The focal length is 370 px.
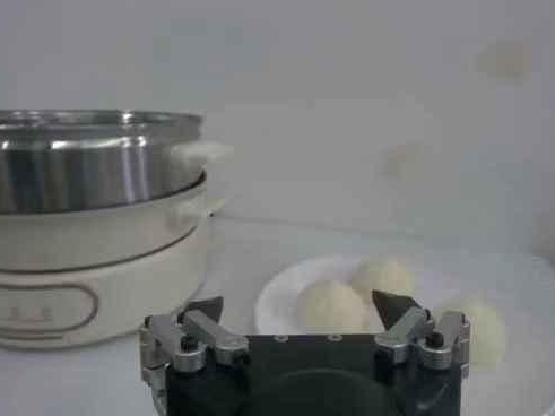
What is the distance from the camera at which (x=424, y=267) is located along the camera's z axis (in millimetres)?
615

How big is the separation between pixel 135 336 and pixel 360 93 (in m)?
0.512

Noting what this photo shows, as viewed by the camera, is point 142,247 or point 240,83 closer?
point 142,247

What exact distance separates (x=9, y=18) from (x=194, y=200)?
675 mm

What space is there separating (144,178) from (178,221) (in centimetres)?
7.0

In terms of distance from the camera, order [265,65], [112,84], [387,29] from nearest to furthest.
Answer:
1. [387,29]
2. [265,65]
3. [112,84]

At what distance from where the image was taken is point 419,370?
0.483 ft

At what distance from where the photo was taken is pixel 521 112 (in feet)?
1.965

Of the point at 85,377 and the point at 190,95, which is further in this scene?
the point at 190,95

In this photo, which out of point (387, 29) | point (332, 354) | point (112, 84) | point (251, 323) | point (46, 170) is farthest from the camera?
point (112, 84)

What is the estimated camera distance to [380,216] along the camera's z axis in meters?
0.696

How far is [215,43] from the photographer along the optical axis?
68.7 cm

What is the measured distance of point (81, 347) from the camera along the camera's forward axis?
39.8cm

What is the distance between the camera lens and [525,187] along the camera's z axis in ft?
2.061

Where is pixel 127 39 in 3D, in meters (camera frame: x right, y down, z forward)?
(-0.289, -0.325, 0.721)

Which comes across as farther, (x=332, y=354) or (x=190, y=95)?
(x=190, y=95)

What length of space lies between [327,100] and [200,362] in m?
0.585

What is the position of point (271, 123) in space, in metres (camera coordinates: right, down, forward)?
(-0.010, -0.156, 0.695)

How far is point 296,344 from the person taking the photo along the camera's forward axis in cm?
16.1

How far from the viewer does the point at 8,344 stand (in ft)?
1.242

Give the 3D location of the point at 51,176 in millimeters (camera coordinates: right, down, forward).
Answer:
(-189, -26, 311)

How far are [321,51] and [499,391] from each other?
550mm

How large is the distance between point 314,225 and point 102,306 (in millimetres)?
441
